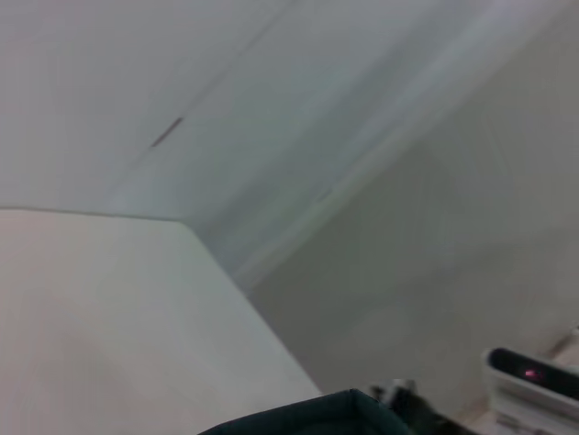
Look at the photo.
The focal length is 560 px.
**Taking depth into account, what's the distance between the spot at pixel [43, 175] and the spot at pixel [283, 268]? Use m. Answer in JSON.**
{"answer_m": 1.16}

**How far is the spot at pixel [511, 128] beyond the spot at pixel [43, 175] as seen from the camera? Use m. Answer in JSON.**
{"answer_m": 1.00}

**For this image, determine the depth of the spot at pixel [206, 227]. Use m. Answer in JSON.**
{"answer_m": 0.88}

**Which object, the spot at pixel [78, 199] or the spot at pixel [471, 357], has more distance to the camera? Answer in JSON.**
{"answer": "spot at pixel [471, 357]"}

